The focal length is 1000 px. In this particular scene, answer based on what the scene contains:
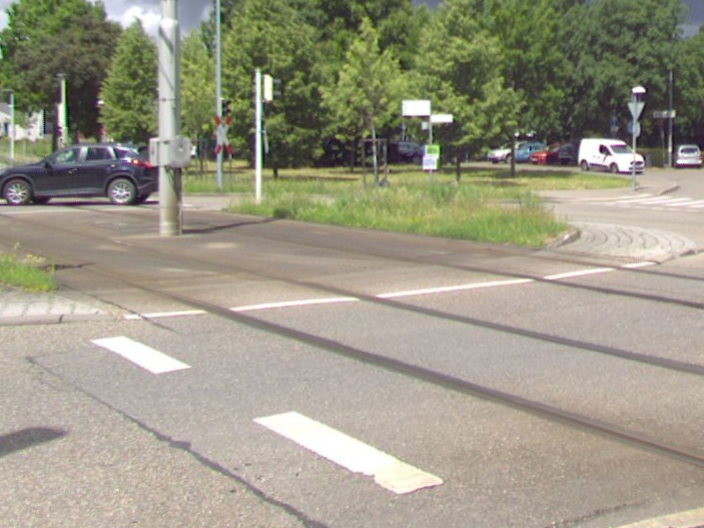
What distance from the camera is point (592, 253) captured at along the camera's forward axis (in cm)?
1312

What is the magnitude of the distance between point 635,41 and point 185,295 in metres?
52.0

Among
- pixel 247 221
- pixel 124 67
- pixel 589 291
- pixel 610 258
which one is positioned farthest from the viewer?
pixel 124 67

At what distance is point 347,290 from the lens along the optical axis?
33.3 feet

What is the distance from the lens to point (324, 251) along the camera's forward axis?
13.9m

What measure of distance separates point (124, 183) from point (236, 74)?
18.6 metres

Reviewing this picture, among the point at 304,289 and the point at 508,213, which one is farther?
the point at 508,213

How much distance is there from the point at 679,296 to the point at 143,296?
513cm

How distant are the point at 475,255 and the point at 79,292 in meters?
4.85

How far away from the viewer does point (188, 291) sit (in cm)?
1043

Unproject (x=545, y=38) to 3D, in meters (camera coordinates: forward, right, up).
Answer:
(46.42, 9.21, 10.46)

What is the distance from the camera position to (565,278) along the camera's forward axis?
10593mm

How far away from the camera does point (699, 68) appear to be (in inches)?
2315

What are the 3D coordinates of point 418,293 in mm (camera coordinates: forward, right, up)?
(9828, 662, -269)

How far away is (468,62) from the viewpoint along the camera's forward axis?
41.1m

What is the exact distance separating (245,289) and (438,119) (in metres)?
26.2

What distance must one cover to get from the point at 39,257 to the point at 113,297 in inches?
175

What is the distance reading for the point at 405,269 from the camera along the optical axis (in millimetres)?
11622

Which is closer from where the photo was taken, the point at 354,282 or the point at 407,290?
the point at 407,290

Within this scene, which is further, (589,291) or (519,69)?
(519,69)

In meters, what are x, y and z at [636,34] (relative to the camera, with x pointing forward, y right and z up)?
(57.81, 17.15, 13.37)

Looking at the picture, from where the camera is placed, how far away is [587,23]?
58.9 metres

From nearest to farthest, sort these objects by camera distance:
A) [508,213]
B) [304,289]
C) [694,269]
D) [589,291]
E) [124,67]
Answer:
[589,291], [304,289], [694,269], [508,213], [124,67]
